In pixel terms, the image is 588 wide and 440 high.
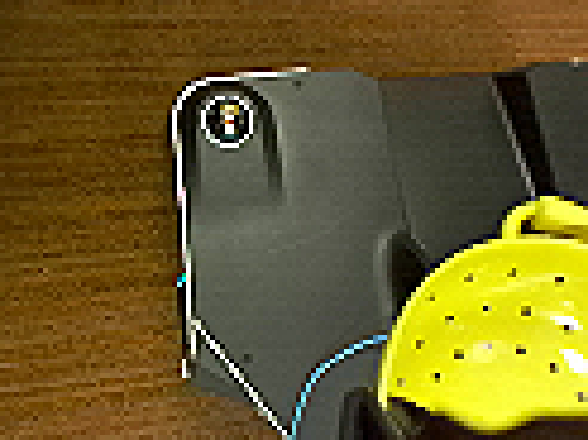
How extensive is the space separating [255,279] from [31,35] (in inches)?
23.21

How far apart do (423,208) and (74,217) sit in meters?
0.52

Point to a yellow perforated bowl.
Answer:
(542, 341)

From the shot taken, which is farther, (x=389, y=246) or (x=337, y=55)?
(x=337, y=55)

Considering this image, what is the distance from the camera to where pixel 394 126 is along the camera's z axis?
1.732ft

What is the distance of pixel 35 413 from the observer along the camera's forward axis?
62.6cm

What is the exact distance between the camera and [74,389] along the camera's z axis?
64.3 centimetres

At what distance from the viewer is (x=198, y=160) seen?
43.8 cm

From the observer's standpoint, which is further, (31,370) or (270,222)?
(31,370)

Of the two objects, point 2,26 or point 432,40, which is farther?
point 432,40

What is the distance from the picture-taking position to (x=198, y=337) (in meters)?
0.41

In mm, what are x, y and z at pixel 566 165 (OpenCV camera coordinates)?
(323, -65, 511)

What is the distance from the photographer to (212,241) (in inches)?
16.78

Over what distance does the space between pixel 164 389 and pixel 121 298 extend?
152 mm

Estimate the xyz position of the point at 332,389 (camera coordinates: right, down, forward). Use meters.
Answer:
(0.036, 0.160, 0.407)

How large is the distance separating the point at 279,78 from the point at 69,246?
1.408ft

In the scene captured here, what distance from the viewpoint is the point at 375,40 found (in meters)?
0.80

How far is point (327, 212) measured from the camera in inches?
17.65
